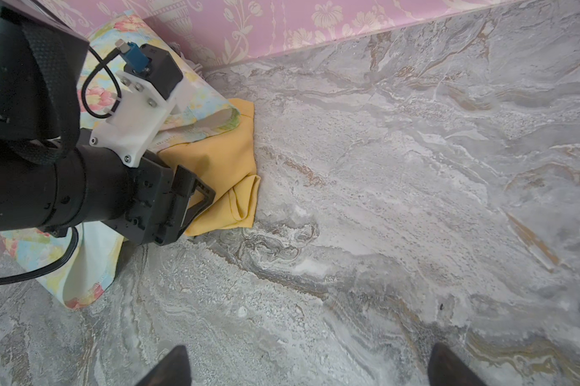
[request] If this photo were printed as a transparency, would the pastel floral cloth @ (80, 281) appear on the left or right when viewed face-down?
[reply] Right.
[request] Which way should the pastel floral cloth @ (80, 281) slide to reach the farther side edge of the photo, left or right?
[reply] Right.
